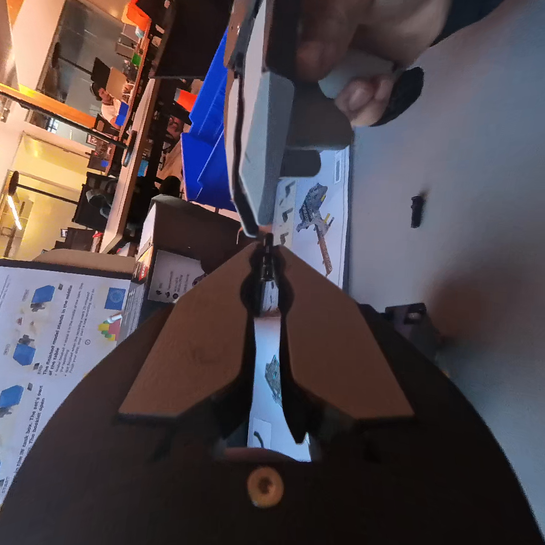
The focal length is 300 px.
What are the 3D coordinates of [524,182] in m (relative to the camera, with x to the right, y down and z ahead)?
(0.150, -0.054, 0.184)

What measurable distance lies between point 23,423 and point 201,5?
0.968m

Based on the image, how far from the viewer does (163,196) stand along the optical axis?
1.306ft

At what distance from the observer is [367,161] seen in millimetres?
293

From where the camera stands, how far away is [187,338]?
8.2cm

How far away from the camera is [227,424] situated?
0.243ft

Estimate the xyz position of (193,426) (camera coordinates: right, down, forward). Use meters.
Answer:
(-0.017, 0.033, 0.064)

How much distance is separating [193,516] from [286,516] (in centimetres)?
1.4

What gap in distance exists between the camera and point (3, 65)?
487.9 cm

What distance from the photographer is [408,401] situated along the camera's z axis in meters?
0.067

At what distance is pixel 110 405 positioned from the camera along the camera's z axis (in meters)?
0.066

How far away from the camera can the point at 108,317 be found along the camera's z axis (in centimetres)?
41.9

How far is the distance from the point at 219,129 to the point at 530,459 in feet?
1.852

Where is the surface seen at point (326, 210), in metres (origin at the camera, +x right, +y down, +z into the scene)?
(0.056, -0.066, 0.322)

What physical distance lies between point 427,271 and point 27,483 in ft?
0.753

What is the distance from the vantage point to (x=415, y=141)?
25.4cm

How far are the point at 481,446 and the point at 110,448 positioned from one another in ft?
0.237
